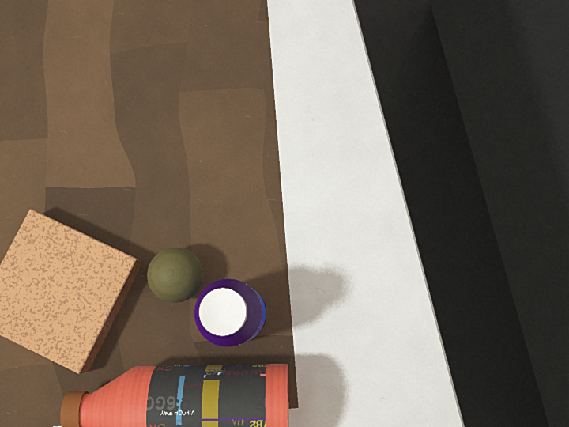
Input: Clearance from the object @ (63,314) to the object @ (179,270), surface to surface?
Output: 1.1 cm
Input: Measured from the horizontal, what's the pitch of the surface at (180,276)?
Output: 23 degrees
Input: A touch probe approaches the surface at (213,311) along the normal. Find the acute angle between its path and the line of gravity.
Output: 0 degrees
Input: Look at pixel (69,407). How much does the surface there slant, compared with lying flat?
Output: 20 degrees
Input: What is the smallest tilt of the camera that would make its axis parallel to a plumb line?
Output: 10 degrees
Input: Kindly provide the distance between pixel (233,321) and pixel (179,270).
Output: 8.7 cm
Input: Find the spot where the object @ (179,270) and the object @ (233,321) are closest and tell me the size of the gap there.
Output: 1.1 cm
